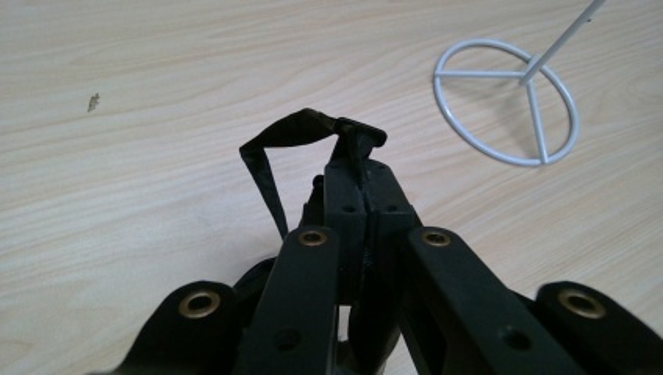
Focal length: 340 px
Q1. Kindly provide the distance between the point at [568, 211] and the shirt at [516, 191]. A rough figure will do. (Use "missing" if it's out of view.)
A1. missing

Q2. Estimate depth: the point at [222, 121]. A rough figure will do.
A2. approx. 249 mm

Q3. So how far away from us is the point at [643, 213] in this picture? A rough figure will do.
A3. approx. 280 mm

Q4. Who's farther from the camera here, the point at [412, 305] or the thin white upright rod? (Use "missing" if it's out of view.)
A4. the thin white upright rod

